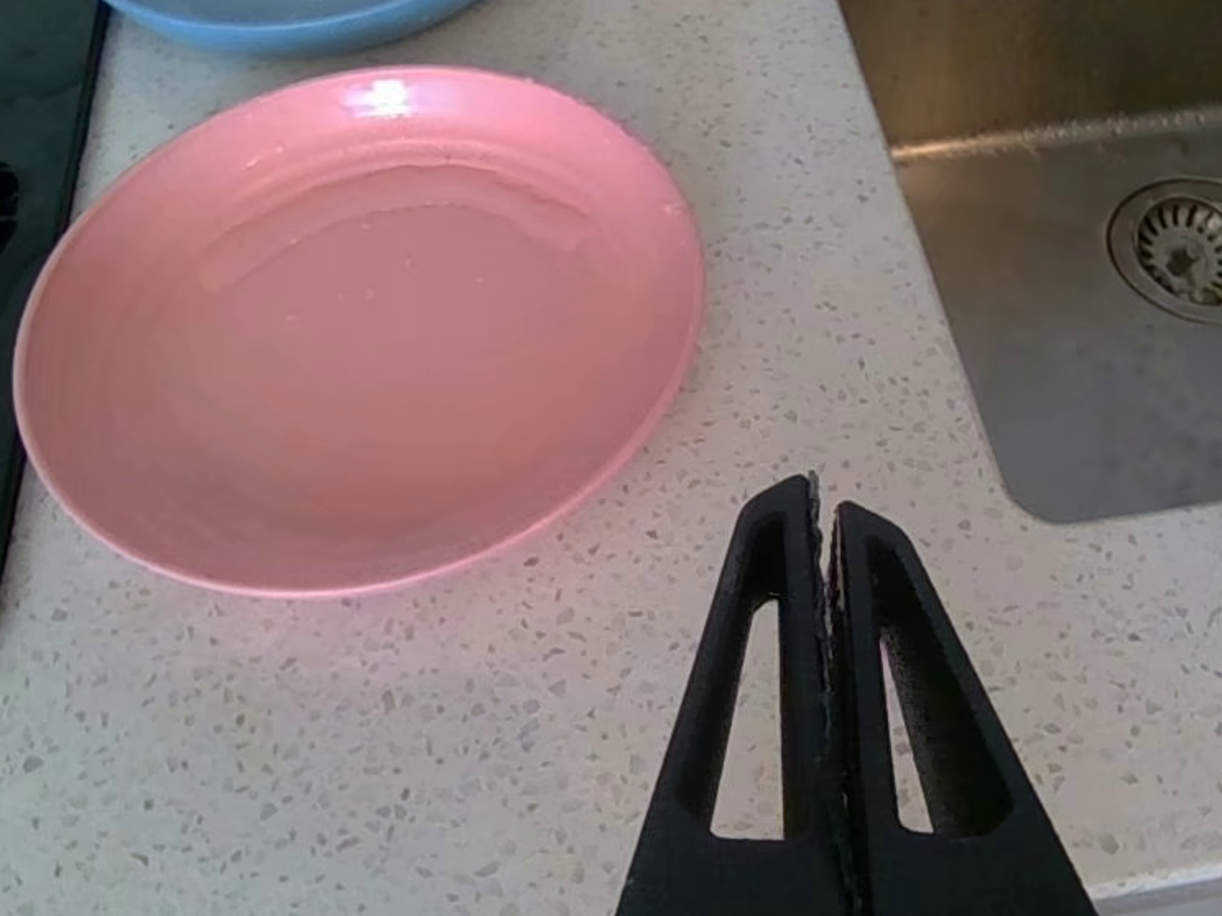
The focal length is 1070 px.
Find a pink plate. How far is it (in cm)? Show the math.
Location: (354, 323)
Edge pixels: (50, 486), (670, 176)
Span in pixels = √((670 − 50)² + (486 − 176)²) = 693 px
Actual span ≈ 20.4 cm
Depth = focal length × actual span / span in pixels = 1070 × 20.4 / 693 = 31.5 cm
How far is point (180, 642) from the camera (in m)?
0.30
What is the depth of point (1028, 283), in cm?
61.9
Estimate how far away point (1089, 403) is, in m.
0.58
